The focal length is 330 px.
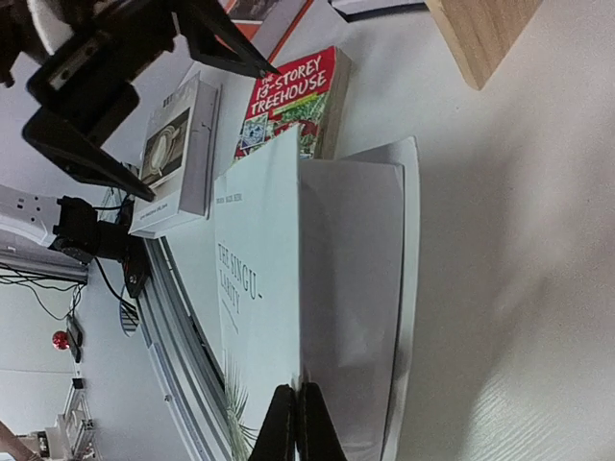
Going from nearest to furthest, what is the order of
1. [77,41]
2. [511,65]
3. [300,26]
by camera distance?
[77,41] → [511,65] → [300,26]

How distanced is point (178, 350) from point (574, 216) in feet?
1.42

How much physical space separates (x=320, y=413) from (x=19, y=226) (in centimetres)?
48.8

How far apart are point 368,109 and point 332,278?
230 millimetres

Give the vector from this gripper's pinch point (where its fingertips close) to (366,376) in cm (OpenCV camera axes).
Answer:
(2.1, -0.6, 0.3)

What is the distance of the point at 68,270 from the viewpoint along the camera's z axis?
2.188 feet

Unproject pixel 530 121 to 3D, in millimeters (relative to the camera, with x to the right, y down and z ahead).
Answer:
(164, -78, 188)

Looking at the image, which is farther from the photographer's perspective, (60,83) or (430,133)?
(430,133)

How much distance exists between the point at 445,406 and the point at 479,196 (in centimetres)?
14.9

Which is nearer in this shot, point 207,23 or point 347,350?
point 347,350

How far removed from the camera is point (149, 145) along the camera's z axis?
1.598 ft

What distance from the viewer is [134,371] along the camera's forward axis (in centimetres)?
46.8

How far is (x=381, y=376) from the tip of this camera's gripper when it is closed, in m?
0.03

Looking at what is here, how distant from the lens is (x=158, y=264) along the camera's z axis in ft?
1.52

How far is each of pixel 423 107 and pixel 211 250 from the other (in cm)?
27.9

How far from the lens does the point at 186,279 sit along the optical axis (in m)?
0.41

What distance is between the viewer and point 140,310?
18.38 inches

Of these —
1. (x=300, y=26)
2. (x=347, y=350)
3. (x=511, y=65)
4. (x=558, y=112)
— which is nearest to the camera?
(x=347, y=350)

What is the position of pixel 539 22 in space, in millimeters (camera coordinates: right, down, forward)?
(197, -172, 185)

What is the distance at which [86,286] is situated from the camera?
70.4 centimetres

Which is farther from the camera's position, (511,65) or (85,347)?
(85,347)

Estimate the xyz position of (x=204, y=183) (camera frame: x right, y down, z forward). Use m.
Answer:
(-0.125, -0.061, 0.413)

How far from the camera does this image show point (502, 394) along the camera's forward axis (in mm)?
169

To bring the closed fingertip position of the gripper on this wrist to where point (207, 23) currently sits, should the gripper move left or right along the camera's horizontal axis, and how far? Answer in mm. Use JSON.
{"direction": "left", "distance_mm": 55}

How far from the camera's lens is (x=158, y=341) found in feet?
1.37

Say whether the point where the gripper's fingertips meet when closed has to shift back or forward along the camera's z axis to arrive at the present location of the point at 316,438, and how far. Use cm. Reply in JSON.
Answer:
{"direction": "back", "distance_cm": 2.9}
